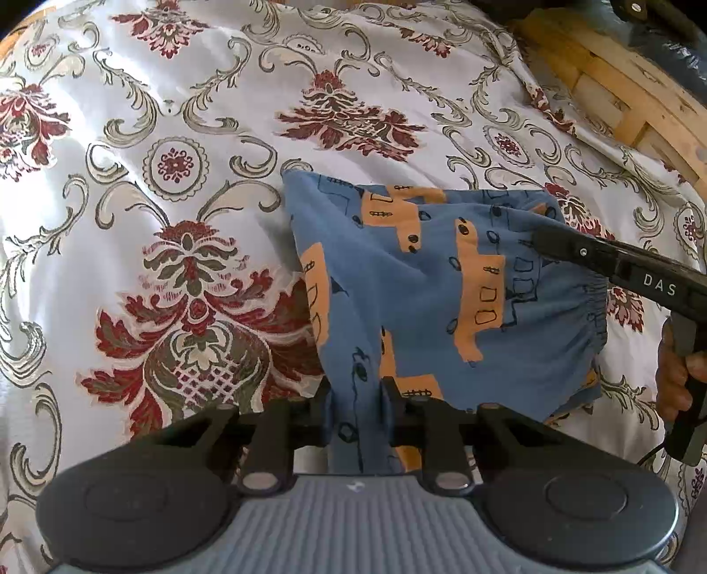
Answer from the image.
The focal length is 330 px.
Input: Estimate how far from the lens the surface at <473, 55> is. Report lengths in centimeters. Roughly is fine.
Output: Approx. 37 centimeters.
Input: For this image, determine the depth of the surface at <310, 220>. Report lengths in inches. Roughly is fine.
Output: Approx. 7 inches.
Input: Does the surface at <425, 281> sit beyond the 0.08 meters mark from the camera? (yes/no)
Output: Yes.
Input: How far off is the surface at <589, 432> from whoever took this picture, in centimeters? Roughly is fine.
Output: Approx. 19 centimeters.
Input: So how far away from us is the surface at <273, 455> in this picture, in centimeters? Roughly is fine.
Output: Approx. 7 centimeters.
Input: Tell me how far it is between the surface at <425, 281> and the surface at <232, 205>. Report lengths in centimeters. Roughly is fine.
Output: Approx. 16 centimeters.
